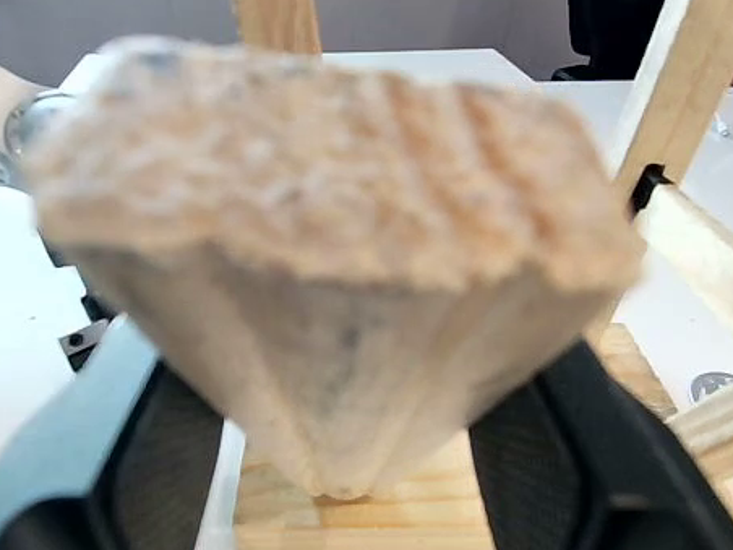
**Question:** Looking at this photo, would you say the surface at <44, 419> is nearer to the camera than the surface at <377, 542>?
**Answer:** Yep

**Question:** What's the distance from my viewpoint to the surface at <367, 445>? (Unit: cm) Reply in plain English.
**Answer:** Roughly 8.5 cm.

**Question:** How far is the surface at <432, 312> from me, looking through this camera? (Unit: cm) Reply in plain English.
**Answer:** The surface at <432, 312> sits about 5.1 cm away.

**Question:** How far off is the surface at <10, 375> from the surface at <672, 42>? (Unit: cm) Reply in plain English.
**Answer:** The distance is about 38.8 cm.

**Question:** is the camera less than 50 cm away from the surface at <672, 42>
**Answer:** Yep

